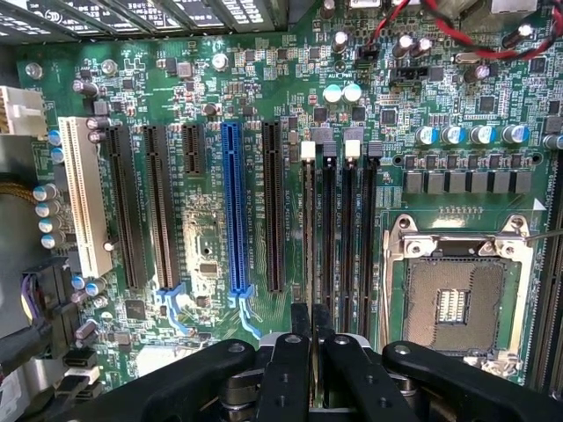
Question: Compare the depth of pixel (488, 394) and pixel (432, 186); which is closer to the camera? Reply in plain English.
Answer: Pixel (488, 394).

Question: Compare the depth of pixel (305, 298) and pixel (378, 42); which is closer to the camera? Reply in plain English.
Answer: Pixel (378, 42).

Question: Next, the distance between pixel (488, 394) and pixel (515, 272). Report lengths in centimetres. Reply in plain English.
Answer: Roughly 12.5 centimetres in a straight line.

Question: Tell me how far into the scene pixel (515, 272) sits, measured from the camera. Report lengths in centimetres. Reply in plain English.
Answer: Approximately 18.0 centimetres.

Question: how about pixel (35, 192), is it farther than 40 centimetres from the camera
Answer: no

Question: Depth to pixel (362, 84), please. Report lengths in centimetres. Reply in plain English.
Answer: It's about 16.6 centimetres away.

